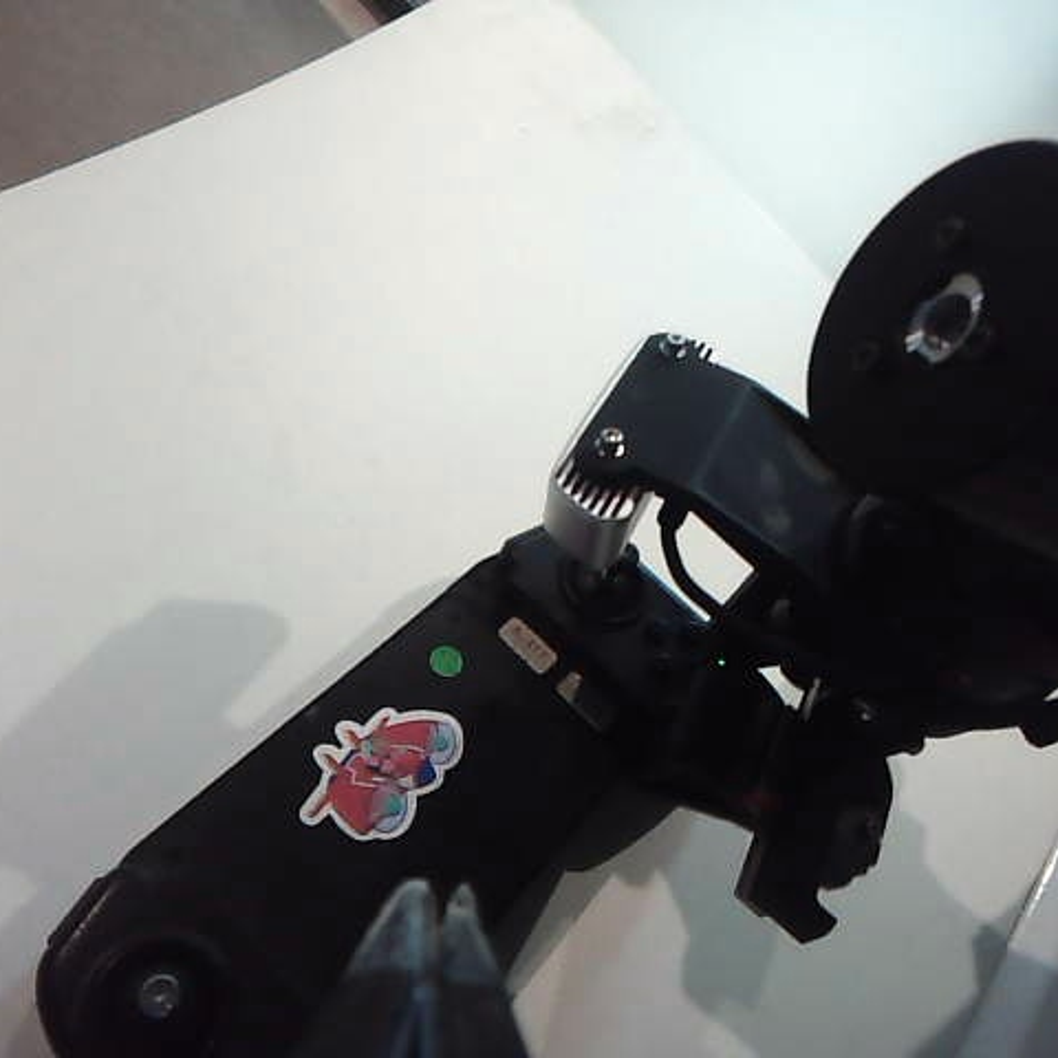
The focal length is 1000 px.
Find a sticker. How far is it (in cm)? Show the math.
Location: (406, 772)
Edge pixels: (313, 756), (442, 786)
Apparent span = √((442 - 313)² + (786 - 756)²) = 132 px
Physical span ≈ 3.7 cm
Depth = focal length × physical span / apparent span = 1000 × 3.7 / 132 = 28.0 cm
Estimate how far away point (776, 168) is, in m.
1.33
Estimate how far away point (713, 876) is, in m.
0.34
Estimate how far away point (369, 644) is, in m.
0.33
